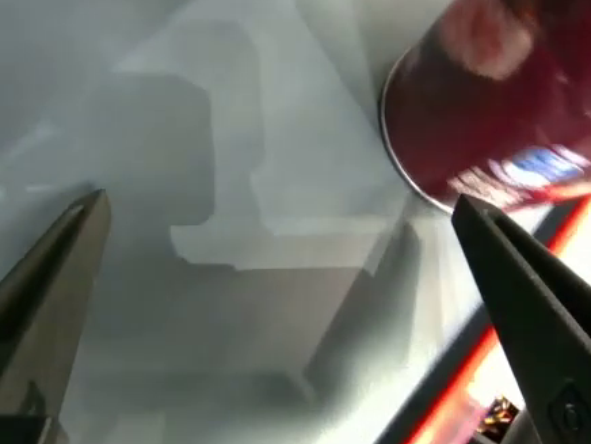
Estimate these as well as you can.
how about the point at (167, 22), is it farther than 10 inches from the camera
No
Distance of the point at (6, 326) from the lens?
3.1 inches
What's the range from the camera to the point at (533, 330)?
3.8 inches
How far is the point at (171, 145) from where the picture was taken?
5.4 inches
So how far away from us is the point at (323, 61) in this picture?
6.0 inches
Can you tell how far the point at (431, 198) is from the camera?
5.8 inches
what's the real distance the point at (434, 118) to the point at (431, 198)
1.2 inches
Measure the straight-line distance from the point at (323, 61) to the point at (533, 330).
4.0 inches
